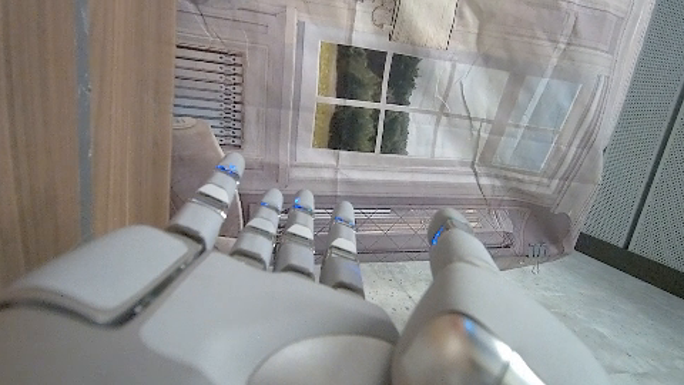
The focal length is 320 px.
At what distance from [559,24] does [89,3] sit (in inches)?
26.38

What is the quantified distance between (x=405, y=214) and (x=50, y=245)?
550 millimetres

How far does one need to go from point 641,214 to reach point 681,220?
111 millimetres

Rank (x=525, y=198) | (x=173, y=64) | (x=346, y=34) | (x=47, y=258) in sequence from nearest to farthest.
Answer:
(x=47, y=258) < (x=173, y=64) < (x=346, y=34) < (x=525, y=198)

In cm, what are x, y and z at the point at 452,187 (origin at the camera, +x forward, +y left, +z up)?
(67.9, -23.4, 0.9)

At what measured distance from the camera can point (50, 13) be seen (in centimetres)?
18.3

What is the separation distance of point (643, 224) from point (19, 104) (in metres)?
1.651

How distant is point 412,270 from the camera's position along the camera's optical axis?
85.9 cm

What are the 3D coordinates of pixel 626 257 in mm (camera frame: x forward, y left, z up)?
(1232, -1083, -230)

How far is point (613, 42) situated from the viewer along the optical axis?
1.981 ft

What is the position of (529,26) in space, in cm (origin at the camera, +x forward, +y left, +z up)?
(56.5, -32.5, 26.6)

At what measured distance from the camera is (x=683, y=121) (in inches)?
44.14

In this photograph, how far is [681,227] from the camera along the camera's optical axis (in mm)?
1094

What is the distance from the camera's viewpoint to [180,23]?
46.2cm

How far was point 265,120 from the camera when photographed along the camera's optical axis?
0.531 m

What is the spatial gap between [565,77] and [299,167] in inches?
20.30

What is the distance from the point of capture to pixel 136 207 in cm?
34.5

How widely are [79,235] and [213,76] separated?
32.5 cm

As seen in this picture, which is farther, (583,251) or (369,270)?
(583,251)

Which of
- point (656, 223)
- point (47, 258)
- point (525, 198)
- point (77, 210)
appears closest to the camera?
point (47, 258)

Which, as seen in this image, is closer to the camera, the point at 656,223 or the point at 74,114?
the point at 74,114

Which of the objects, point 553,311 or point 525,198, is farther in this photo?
point 553,311

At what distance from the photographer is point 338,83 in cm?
55.1
